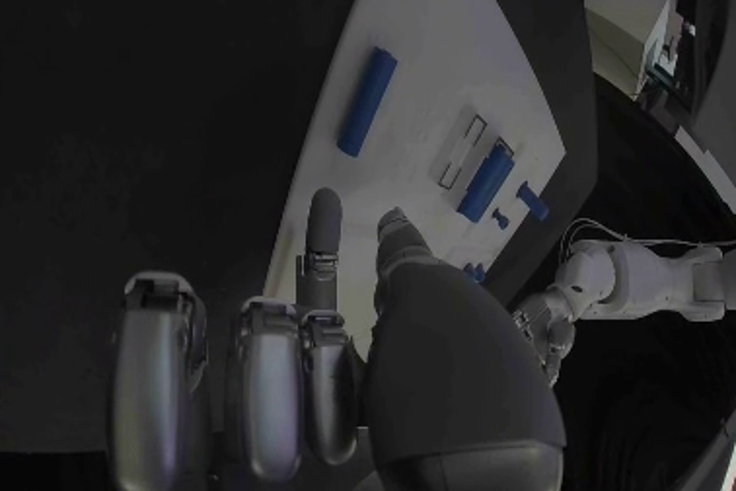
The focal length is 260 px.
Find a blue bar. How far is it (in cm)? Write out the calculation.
Position in the image: (367, 98)
Endpoints: (344, 151), (386, 53)
Size in the image = sqrt((386 - 344)^2 + (151 - 53)^2) = 107 px
Physical size: about 5.1 cm
Distance from the camera = focal length * physical size / size in the image = 260 * 5.1 / 107 = 12.4 cm
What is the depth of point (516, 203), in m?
0.316
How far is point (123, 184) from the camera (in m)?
0.105
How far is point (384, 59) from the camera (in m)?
0.121
